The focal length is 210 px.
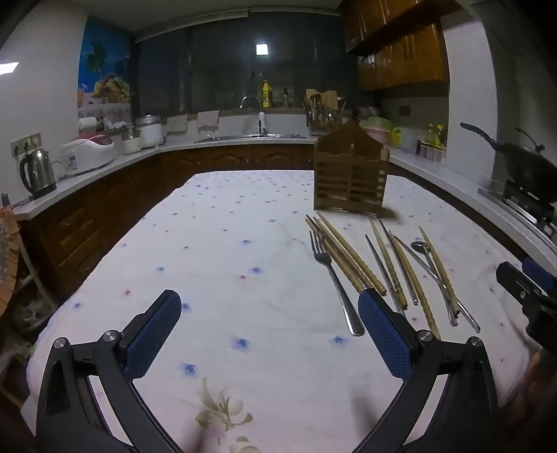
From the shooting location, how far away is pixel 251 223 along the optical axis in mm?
372

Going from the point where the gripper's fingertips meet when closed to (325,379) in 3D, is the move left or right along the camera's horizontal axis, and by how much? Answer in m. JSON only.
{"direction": "right", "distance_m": 0.045}

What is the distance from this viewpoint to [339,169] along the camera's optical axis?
37.6 centimetres

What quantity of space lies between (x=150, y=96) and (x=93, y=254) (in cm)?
189.3

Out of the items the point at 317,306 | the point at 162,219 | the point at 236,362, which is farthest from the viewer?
the point at 162,219

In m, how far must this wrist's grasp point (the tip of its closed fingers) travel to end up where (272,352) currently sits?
0.076

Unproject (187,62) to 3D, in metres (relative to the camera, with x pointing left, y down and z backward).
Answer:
(0.841, -1.729, -1.611)

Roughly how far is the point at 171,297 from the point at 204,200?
0.403m

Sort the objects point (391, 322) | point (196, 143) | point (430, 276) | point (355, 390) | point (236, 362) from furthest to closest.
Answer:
1. point (196, 143)
2. point (430, 276)
3. point (236, 362)
4. point (355, 390)
5. point (391, 322)

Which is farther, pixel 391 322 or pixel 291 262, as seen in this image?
pixel 291 262

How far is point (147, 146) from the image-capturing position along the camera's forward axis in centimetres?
151.5

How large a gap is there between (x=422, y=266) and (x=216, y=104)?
2149 mm

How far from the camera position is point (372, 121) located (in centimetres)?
155.7

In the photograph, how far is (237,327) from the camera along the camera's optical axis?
0.185 meters

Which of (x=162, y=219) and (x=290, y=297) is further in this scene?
(x=162, y=219)

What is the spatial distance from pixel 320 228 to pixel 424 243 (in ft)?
0.624

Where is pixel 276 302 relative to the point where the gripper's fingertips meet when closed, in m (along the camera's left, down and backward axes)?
(-0.009, 0.041, -0.083)

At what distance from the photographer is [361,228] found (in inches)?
13.81

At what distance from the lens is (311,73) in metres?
1.648

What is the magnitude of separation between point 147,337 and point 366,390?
0.517 ft

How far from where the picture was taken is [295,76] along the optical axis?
1.671m

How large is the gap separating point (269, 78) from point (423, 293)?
7.008ft

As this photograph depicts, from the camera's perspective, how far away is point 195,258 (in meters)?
0.282

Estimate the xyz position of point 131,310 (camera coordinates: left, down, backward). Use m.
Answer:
(0.152, 0.090, -0.191)

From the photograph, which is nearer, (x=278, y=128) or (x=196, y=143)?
(x=196, y=143)

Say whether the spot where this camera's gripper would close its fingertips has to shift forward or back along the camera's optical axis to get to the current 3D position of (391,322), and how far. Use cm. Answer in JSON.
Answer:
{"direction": "back", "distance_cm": 5.8}

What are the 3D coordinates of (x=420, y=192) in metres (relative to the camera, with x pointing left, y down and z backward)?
(-0.466, -0.112, -0.531)
